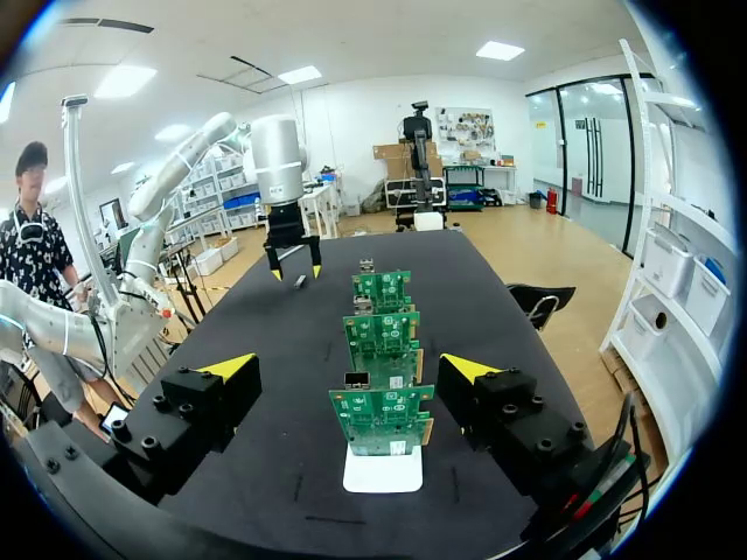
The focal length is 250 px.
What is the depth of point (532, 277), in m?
1.710
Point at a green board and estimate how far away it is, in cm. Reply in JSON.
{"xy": [382, 288], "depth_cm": 27.6}
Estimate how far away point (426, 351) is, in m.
0.344
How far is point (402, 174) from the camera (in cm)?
351.2
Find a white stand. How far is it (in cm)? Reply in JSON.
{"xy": [395, 473], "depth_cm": 18.4}
